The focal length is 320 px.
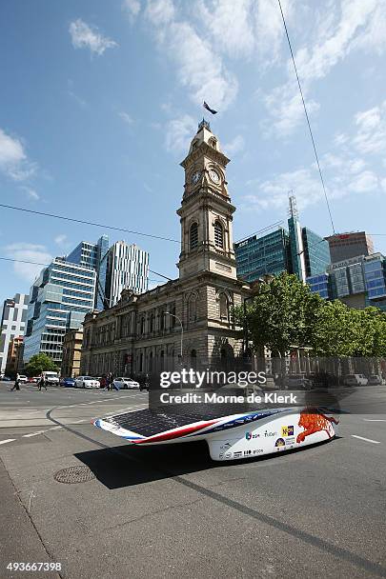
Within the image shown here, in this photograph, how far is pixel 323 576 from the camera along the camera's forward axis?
258 cm

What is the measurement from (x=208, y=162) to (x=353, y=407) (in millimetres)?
42073

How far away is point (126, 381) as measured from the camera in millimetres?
41494

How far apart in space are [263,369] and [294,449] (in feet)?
5.34

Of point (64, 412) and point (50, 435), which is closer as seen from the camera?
point (50, 435)

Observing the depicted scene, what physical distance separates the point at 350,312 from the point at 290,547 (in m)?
49.2

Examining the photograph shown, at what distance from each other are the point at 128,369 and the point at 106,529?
177 ft

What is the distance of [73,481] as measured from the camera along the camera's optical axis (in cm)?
482

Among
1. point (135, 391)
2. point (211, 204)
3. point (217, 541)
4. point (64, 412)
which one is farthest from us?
point (211, 204)

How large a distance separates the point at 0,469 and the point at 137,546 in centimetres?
374

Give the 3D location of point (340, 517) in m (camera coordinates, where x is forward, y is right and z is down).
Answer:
(3.60, 1.67, 2.58)

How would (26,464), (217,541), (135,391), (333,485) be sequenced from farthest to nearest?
1. (135,391)
2. (26,464)
3. (333,485)
4. (217,541)

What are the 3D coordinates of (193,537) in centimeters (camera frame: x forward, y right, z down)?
(317, 1, 247)

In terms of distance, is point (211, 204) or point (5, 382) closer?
point (211, 204)

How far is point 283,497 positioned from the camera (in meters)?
4.17

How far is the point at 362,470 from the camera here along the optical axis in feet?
17.2

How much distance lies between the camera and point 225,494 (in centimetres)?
429

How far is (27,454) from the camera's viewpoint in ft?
20.9

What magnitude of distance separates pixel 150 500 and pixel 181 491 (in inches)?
20.4

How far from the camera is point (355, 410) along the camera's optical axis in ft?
46.3

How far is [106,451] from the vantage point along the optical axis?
259 inches

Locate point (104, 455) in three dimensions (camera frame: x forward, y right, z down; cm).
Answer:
(629, -175, 328)
